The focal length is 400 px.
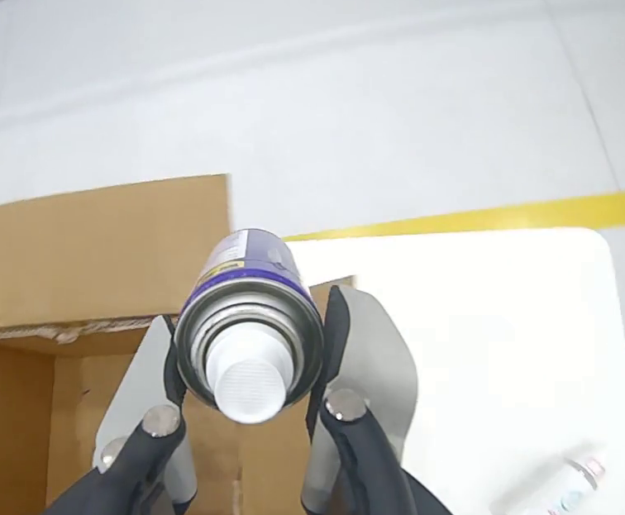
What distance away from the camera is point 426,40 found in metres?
1.391

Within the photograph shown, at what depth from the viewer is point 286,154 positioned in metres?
1.278

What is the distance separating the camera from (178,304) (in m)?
0.339

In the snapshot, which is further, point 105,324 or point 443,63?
point 443,63

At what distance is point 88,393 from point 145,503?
49.4 centimetres

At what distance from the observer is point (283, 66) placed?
1401 mm

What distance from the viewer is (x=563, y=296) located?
1.586 ft

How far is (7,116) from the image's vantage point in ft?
4.654

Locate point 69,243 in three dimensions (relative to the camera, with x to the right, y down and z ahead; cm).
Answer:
(-23.1, -1.2, 35.5)

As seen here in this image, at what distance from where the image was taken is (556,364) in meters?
0.459

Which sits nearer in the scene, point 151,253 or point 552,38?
point 151,253

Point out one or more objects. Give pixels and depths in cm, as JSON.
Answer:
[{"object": "purple-and-white spray can", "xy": [255, 317], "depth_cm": 9.9}, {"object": "small white bottle", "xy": [550, 502], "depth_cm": 38.0}]

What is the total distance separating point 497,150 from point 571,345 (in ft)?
2.939

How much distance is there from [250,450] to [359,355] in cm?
26.0

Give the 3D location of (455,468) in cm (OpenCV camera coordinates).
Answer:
(15.2, 22.8, 42.7)

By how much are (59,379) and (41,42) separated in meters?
1.664

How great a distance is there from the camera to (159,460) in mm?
75

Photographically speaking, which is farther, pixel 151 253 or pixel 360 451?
pixel 151 253
